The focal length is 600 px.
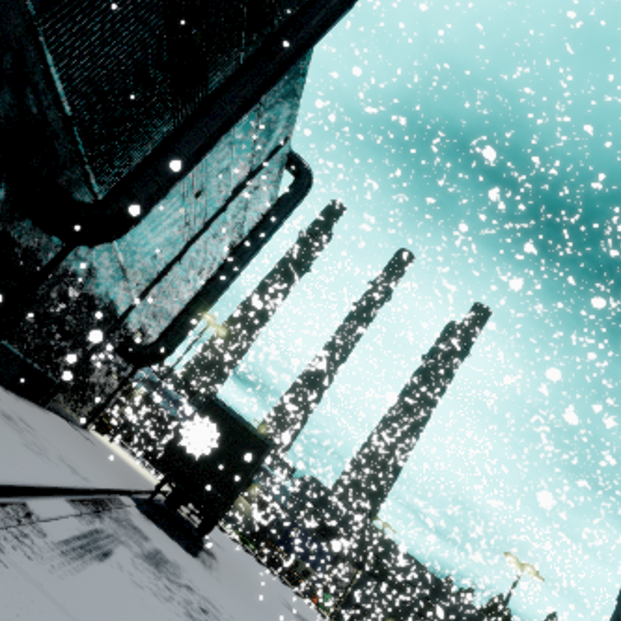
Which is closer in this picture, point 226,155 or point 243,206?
point 226,155

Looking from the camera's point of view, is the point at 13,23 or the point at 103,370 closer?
the point at 13,23

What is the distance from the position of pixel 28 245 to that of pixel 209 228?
11.5m

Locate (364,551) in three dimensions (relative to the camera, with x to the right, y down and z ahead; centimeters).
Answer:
(519, 2434, 6540)

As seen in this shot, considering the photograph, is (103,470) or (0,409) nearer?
(0,409)

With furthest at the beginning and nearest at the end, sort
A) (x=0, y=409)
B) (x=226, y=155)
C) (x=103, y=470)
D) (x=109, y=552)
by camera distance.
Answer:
(x=226, y=155) > (x=103, y=470) > (x=0, y=409) > (x=109, y=552)

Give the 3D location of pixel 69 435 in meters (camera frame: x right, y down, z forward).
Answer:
(-7.92, 3.95, 19.50)

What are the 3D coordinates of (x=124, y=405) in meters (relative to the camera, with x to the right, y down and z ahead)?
(-24.00, 11.61, 76.02)

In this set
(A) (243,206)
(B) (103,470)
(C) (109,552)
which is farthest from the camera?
(A) (243,206)

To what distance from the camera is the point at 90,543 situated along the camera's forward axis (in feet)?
30.1

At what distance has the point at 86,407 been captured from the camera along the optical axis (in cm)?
2718

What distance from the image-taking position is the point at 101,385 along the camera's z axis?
2686 centimetres

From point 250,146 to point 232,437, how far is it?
11105 mm

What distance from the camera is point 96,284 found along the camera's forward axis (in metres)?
18.3

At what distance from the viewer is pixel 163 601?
9623mm

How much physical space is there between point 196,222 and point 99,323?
5.36 metres

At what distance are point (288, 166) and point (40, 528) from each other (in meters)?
23.6

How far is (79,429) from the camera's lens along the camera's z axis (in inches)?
1005

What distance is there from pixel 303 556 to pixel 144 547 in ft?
194

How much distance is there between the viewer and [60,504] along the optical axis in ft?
31.3

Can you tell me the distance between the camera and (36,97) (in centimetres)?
1002

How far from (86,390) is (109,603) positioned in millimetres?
19622

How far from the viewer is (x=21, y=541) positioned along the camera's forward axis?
259 inches
